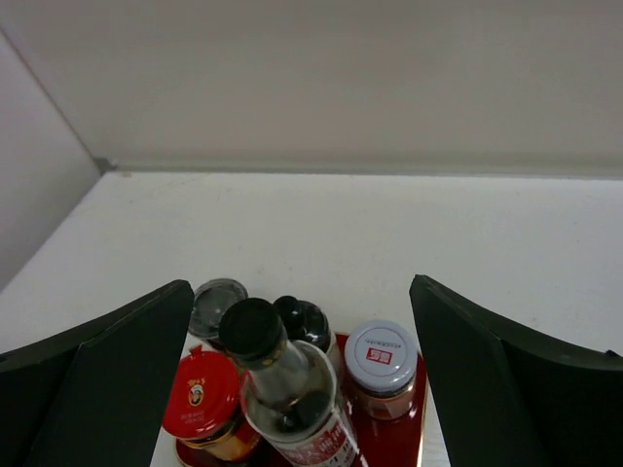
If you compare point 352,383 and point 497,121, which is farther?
point 497,121

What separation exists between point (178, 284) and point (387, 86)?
19.32 inches

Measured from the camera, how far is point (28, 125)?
27.48 inches

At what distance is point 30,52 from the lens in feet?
2.134

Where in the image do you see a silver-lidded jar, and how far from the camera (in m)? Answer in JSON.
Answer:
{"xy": [382, 356], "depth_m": 0.322}

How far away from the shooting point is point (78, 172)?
805 millimetres

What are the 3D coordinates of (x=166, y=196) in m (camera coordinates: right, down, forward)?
(-0.266, -0.074, 0.693)

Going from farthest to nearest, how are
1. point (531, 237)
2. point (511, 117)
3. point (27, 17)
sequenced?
point (27, 17) → point (511, 117) → point (531, 237)

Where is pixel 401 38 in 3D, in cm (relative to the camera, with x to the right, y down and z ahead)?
(11.3, -25.4, 48.6)

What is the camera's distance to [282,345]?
0.199 meters

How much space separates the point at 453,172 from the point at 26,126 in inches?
29.86

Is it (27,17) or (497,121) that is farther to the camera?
(27,17)

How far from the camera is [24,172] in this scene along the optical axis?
2.281 feet

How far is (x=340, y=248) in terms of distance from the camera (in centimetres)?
53.7

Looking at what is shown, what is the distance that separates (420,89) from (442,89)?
1.18 inches

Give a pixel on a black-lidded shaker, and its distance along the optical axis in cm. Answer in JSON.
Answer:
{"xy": [303, 317], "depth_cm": 32.5}

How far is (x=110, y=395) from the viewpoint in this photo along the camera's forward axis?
0.089 metres

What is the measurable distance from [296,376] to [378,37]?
1.450 feet

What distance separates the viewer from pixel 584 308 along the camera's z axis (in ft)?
1.369

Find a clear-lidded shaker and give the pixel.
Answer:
(216, 301)

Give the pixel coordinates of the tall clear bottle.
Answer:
(282, 384)

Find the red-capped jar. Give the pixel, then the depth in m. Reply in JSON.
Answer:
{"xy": [202, 394], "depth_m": 0.285}
